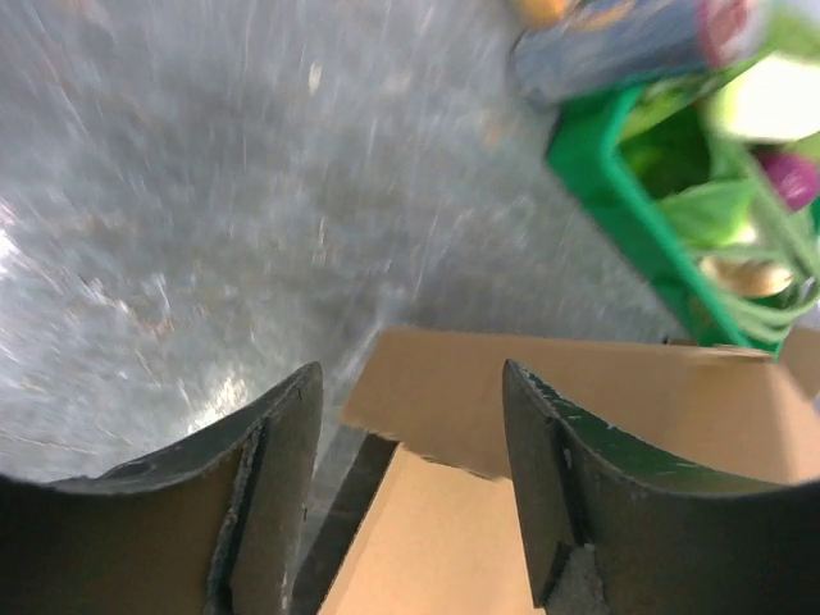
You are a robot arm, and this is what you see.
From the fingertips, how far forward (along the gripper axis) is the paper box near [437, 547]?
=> around 0.7 inches
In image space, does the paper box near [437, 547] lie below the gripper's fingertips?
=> yes
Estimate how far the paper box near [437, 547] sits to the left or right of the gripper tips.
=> right 0.6 inches
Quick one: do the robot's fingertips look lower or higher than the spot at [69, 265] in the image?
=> lower
